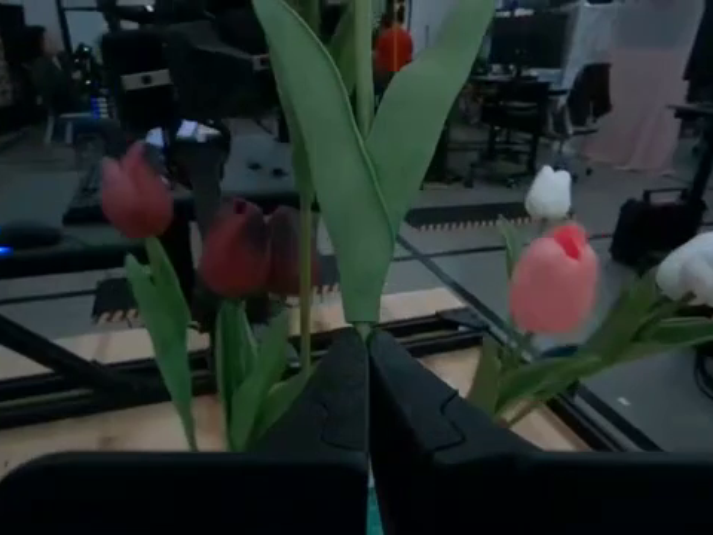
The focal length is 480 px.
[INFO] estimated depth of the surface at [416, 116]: 0.124m
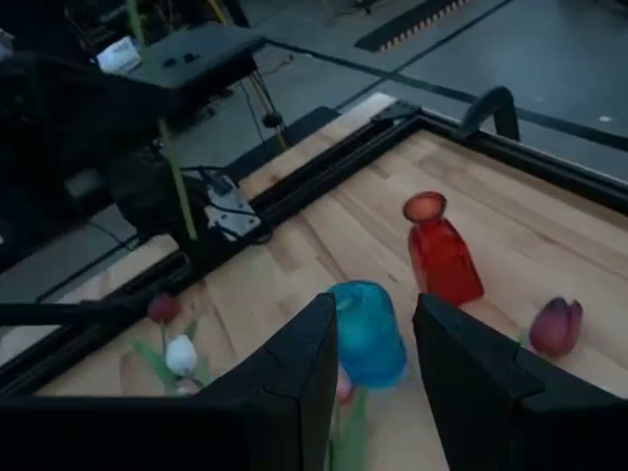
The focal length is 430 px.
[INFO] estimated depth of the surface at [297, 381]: 0.062m
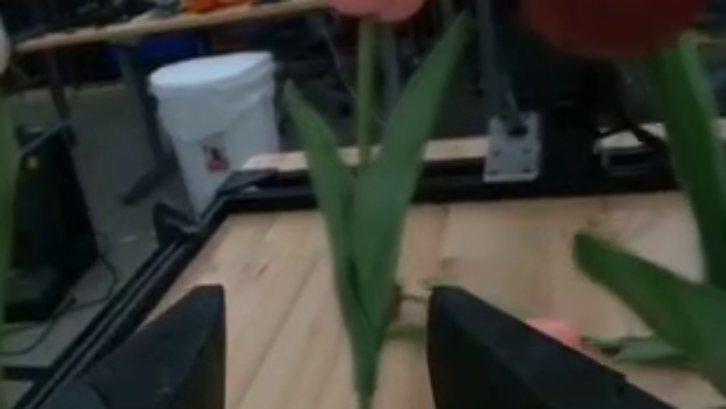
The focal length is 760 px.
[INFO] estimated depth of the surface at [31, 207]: 2.354m
